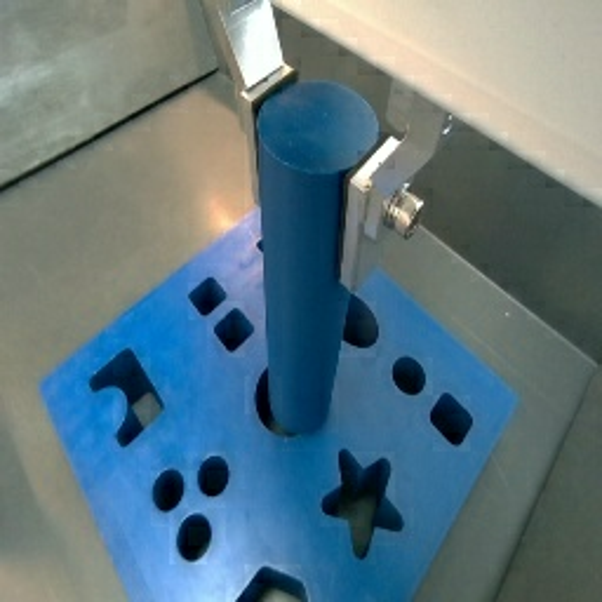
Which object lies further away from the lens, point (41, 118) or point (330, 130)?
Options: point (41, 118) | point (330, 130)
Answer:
point (41, 118)
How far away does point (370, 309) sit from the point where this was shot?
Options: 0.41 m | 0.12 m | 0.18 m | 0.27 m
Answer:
0.27 m
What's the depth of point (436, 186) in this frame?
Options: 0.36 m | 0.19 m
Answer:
0.36 m
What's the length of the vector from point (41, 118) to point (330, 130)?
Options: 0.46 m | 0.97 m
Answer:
0.46 m
